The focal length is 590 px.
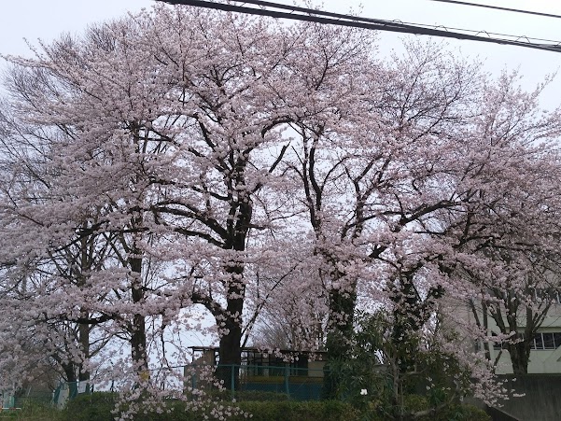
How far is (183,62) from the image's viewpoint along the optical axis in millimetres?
11620

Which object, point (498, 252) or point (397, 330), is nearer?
point (397, 330)

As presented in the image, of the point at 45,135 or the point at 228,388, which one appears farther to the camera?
the point at 45,135

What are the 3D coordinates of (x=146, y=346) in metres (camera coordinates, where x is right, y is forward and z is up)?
(-2.36, 10.36, -2.39)

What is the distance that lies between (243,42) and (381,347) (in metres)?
6.82

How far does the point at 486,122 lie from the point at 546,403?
27.0 ft

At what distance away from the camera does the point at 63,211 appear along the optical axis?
429 inches

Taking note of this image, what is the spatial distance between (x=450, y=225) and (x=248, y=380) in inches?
237

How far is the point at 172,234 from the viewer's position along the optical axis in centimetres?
1223

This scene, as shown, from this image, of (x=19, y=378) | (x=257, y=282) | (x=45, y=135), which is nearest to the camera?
(x=19, y=378)

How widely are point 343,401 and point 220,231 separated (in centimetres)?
440

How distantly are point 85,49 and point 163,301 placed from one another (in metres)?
11.3

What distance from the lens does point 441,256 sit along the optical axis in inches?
497

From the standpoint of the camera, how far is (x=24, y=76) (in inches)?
719

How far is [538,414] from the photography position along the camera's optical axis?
53.3 feet

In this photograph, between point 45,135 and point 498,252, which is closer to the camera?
point 498,252

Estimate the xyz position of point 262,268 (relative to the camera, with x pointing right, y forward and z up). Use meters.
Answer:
(-0.35, 11.68, -1.14)

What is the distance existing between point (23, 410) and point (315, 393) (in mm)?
7734

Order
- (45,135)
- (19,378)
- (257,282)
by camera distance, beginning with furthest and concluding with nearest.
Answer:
(45,135) > (257,282) > (19,378)

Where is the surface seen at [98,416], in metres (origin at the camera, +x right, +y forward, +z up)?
(-3.69, 11.98, -4.19)

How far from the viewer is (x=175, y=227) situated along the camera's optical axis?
40.5 feet

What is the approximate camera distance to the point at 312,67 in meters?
12.9

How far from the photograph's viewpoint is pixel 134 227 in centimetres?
1256
